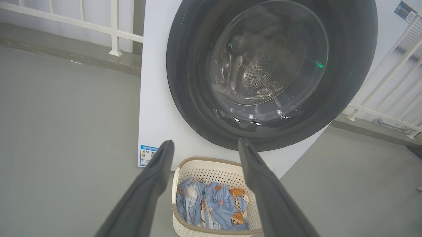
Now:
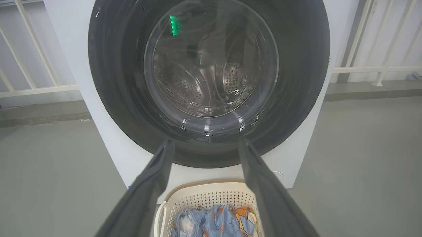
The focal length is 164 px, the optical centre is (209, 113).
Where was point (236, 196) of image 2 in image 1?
[234, 178]
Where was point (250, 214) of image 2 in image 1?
[244, 195]
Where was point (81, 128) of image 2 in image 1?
[72, 72]
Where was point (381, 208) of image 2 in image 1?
[335, 213]
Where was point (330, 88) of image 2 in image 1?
hidden
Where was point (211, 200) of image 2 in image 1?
[211, 176]
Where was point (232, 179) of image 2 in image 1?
[233, 162]
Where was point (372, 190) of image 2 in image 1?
[330, 199]
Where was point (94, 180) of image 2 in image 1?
[89, 131]
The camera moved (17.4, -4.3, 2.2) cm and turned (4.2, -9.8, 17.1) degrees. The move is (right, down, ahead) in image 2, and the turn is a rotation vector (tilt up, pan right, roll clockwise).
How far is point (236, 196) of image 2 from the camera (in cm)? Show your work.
In image 1: (234, 178)
Lens distortion: small
Without the rotation = (234, 178) rotated by (-4.2, 9.8, -17.1) degrees = (287, 180)
Disparity in x = 287 − 236 = 51 px
Pixels from centre = 287 − 209 = 78 px
Depth = (focal length × move right − pixels from centre × move ahead) / disparity = (164 × 17.4 − 78 × 2.2) / 51 = (2853.6 − 171.6) / 51 = 2682 / 51 = 52.6 cm
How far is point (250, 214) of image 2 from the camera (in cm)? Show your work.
In image 1: (244, 195)
Lens distortion: small
Without the rotation = (244, 195) rotated by (-4.2, 9.8, -17.1) degrees = (304, 197)
Disparity in x = 304 − 250 = 54 px
Pixels from centre = 304 − 209 = 95 px
Depth = (focal length × move right − pixels from centre × move ahead) / disparity = (164 × 17.4 − 95 × 2.2) / 54 = (2853.6 − 209) / 54 = 2644.6 / 54 = 49.0 cm
